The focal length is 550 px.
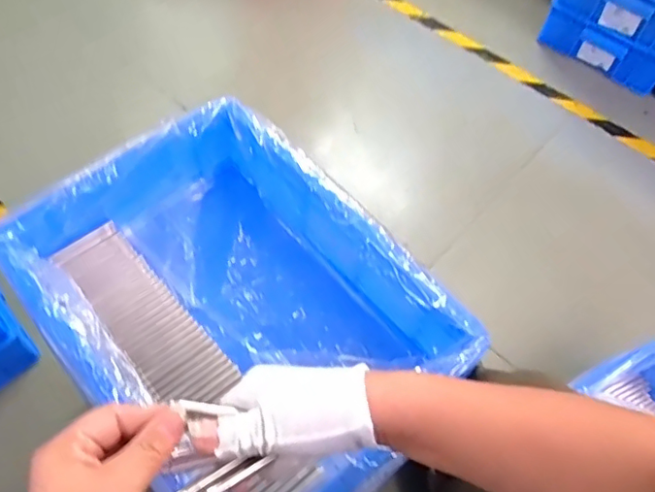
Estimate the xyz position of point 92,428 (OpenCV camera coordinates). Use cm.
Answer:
(-13.9, 10.8, 32.1)

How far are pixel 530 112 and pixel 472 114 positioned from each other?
12.3 cm

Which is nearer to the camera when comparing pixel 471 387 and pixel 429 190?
pixel 471 387

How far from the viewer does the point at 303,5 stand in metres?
1.515

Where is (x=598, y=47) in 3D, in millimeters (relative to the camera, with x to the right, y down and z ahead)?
(600, -441, 1239)

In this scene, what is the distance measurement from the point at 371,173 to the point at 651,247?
1.981 ft

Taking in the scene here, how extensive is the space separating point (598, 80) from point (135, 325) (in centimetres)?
118.2

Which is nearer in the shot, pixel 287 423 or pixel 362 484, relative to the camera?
pixel 287 423

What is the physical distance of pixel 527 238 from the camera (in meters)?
1.261

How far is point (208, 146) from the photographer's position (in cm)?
65.8

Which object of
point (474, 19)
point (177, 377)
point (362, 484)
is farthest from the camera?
point (474, 19)

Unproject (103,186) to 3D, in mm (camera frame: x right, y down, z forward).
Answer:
(-238, -63, 577)

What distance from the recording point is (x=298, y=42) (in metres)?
1.578

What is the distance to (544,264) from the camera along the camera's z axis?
124.4 cm

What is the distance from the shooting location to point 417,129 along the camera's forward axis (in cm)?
126.4

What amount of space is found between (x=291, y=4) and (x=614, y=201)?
98.4 cm

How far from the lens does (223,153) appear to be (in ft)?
2.194

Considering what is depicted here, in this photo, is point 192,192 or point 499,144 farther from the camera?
point 499,144

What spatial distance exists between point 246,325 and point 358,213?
0.584 feet

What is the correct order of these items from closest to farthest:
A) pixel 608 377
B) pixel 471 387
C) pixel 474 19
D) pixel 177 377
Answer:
pixel 471 387
pixel 177 377
pixel 608 377
pixel 474 19

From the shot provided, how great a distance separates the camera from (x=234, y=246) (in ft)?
2.172

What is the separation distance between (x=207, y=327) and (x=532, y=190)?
0.888m

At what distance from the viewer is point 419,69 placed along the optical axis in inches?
51.62
